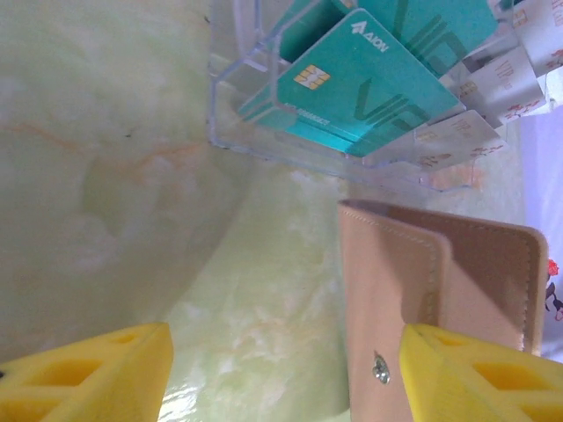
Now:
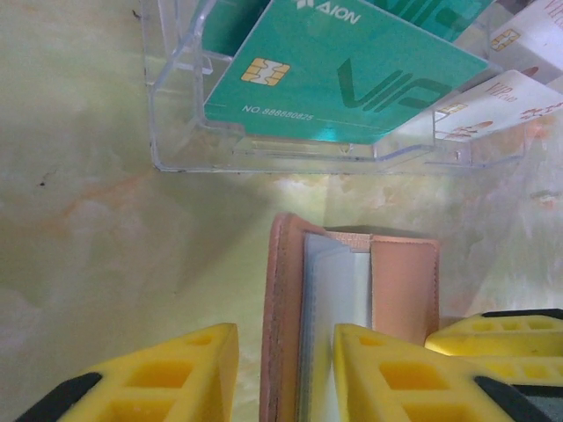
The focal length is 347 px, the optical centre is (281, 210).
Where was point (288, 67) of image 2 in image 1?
[328, 76]
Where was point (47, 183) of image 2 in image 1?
[132, 136]
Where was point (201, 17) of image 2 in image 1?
[284, 28]
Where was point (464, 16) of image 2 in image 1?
[446, 64]
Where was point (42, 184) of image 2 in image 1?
[128, 136]
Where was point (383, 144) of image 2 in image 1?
[371, 158]
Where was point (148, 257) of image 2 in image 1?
[196, 213]
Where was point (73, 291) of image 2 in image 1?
[140, 229]
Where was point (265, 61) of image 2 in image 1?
[315, 69]
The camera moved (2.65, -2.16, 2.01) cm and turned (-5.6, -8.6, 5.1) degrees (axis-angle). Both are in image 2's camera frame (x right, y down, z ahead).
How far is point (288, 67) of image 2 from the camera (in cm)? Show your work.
In image 1: (328, 76)
Lens distortion: small
Corrected for the turn = (328, 76) rotated by (5.6, 8.6, -5.1) degrees = (371, 24)
Parallax in x = 371 - 288 = 83 px
Pixels from centre = 371 - 281 = 90 px
Depth = (focal length × move right - pixels from centre × move ahead) / parallax = (347 × 2.65 - 90 × 2.01) / 83 = (919.55 - 180.9) / 83 = 738.65 / 83 = 8.9 cm
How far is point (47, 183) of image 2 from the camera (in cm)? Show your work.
In image 1: (132, 136)
Lens distortion: small
Corrected for the turn = (132, 136) rotated by (5.6, 8.6, -5.1) degrees = (180, 116)
Parallax in x = 180 - 47 = 133 px
Pixels from centre = 180 - 281 = -101 px
Depth = (focal length × move right - pixels from centre × move ahead) / parallax = (347 × 2.65 - (-101) × 2.01) / 133 = (919.55 - (-203.01)) / 133 = 1122.56 / 133 = 8.4 cm
